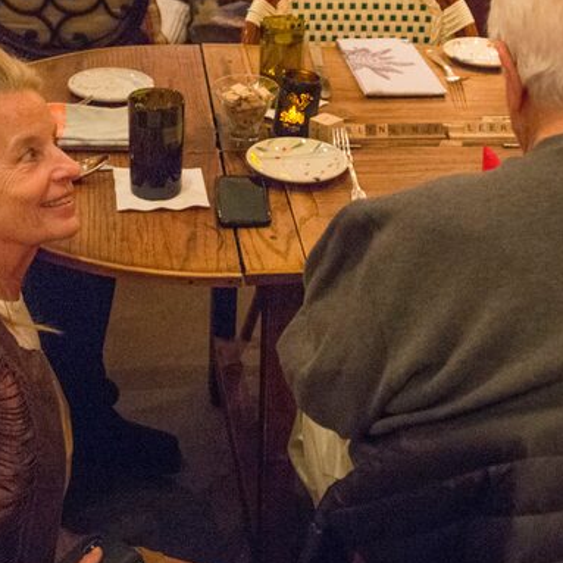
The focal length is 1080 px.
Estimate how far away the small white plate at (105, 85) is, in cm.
203.9
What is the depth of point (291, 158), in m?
1.78
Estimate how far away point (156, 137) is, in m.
1.67
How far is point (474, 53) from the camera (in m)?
2.24
